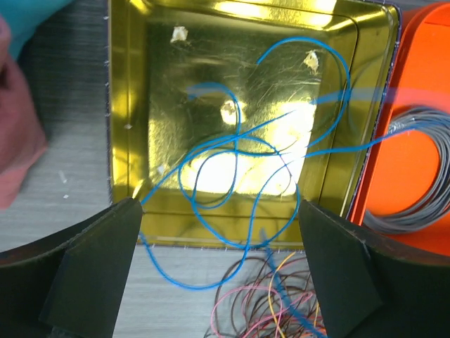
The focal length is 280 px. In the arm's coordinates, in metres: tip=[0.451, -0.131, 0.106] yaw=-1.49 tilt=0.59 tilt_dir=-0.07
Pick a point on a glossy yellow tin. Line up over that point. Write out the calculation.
Glossy yellow tin: pixel (171, 46)
Spot straight below the gripper: (210, 162)
Offset right in the picture ≈ -0.028 m
Offset up in the picture ≈ 0.089 m
Picture right, in the arm's axes = (cos(yaw), sin(yaw)) = (cos(-1.49), sin(-1.49)) = (0.081, -0.997)
Picture up, in the arm's axes = (-sin(yaw), cos(yaw)) = (0.997, 0.081)
Move = offset right × picture right + offset up × picture up = -0.028 × (0.081, -0.997) + 0.089 × (0.997, 0.081) = (0.086, 0.035) m
New position = tip + move = (0.451, -0.131) + (0.086, 0.035) = (0.537, -0.096) m
Length of the move = √(0.086² + 0.035²) = 0.093 m
Lined up to begin with (within 0.02 m)? 0.093 ≥ 0.02, so no
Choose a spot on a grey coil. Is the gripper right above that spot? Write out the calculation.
Grey coil: pixel (430, 121)
Spot straight below the gripper: (210, 162)
Offset right in the picture ≈ 0.186 m
Offset up in the picture ≈ 0.034 m
Picture right, in the arm's axes = (cos(yaw), sin(yaw)) = (cos(-1.49), sin(-1.49)) = (0.081, -0.997)
Picture up, in the arm's axes = (-sin(yaw), cos(yaw)) = (0.997, 0.081)
Move = offset right × picture right + offset up × picture up = 0.186 × (0.081, -0.997) + 0.034 × (0.997, 0.081) = (0.049, -0.183) m
New position = tip + move = (0.451, -0.131) + (0.049, -0.183) = (0.500, -0.314) m
Length of the move = √(0.049² + (-0.183)²) = 0.189 m
Lined up (within 0.02 m)? 0.189 ≥ 0.02, so no
